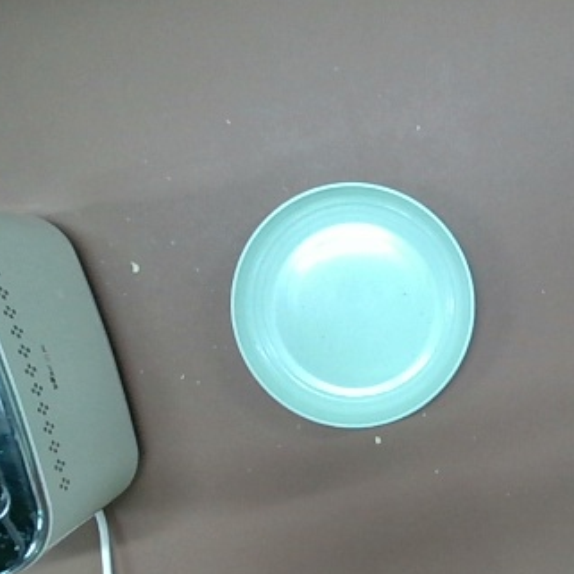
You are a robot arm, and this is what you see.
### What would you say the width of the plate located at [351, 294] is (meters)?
0.198 meters

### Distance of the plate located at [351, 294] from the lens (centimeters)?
58.0 centimeters

